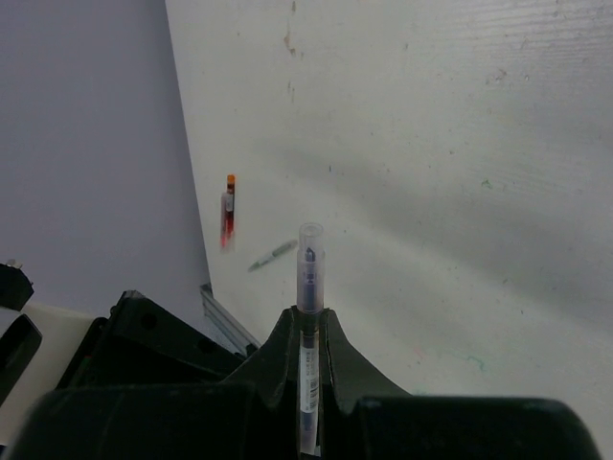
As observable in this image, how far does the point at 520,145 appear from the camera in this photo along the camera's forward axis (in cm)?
22.7

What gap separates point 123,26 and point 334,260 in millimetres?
473

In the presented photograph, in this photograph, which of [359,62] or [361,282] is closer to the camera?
[359,62]

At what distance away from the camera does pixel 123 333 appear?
16.4 centimetres

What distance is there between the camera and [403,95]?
0.280 metres

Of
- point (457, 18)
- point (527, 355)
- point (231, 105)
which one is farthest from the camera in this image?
point (231, 105)

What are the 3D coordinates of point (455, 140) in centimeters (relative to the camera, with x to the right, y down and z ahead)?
(9.8, -6.6, 26.0)

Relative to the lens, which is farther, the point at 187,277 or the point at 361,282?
the point at 187,277

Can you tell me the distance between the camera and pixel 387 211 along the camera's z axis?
32.9 cm

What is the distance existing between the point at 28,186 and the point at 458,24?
59.8 centimetres

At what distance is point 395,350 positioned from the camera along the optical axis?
37.8 cm

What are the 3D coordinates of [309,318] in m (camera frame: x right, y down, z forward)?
(-0.001, 0.027, 0.123)

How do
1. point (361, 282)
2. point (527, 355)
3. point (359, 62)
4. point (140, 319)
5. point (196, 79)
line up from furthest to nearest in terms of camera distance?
point (196, 79) > point (361, 282) > point (359, 62) > point (527, 355) > point (140, 319)

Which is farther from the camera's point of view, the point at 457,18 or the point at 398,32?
the point at 398,32

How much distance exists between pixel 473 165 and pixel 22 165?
1.952ft

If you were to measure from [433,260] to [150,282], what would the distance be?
0.592 meters

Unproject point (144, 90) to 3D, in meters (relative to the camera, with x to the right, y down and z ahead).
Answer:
(-0.271, -0.232, 0.596)

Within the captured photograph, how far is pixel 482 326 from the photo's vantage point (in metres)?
0.289

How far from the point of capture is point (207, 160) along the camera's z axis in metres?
0.593

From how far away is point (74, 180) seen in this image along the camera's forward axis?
0.580 metres

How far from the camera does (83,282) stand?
644 millimetres

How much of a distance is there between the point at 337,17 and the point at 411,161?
0.134m

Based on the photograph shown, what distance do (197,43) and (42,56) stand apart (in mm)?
211
